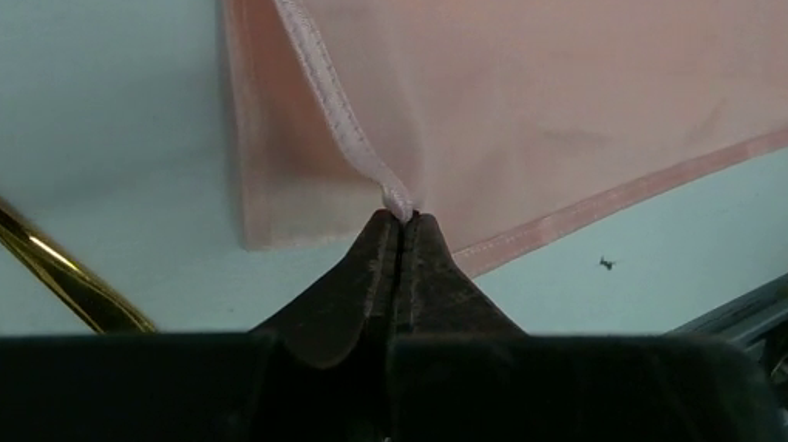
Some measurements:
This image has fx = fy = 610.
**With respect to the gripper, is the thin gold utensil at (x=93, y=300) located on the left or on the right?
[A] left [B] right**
A

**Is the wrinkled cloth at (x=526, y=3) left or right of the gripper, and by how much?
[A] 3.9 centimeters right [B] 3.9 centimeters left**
A

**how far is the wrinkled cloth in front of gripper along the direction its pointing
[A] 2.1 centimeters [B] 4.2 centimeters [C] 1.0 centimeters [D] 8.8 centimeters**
D

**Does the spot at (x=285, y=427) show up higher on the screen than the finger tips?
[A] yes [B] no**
B

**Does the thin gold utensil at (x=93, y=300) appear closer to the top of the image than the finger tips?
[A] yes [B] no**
B

